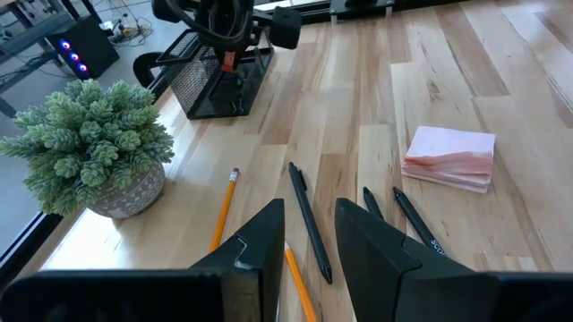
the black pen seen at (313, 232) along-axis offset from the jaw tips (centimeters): 13
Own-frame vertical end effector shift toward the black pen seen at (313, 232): down
